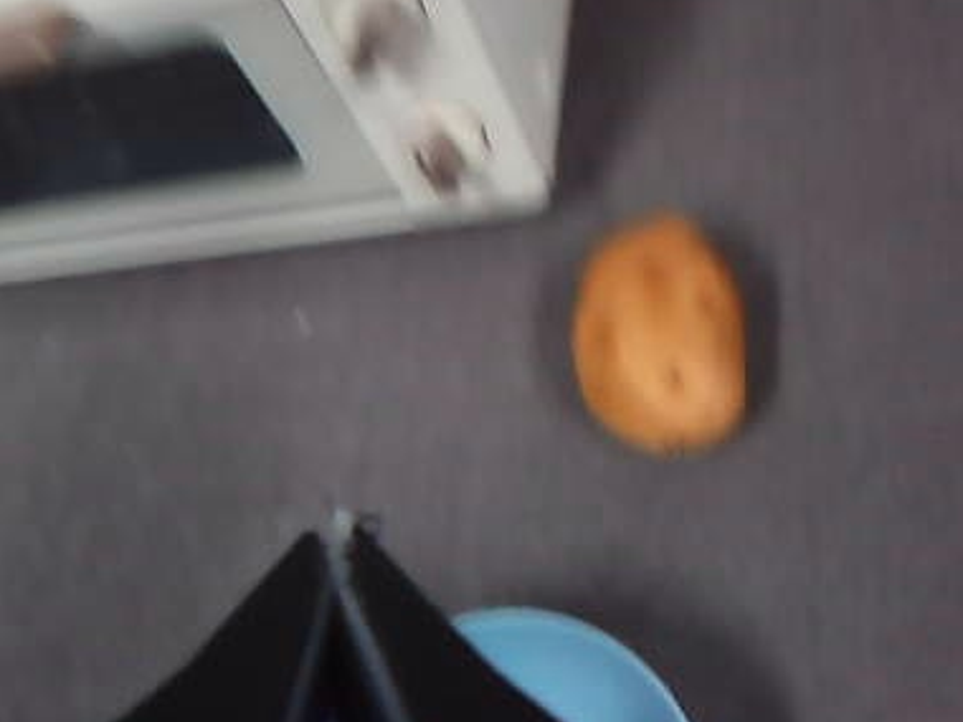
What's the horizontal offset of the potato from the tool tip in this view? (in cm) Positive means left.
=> -11.5
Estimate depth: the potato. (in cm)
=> 40.8
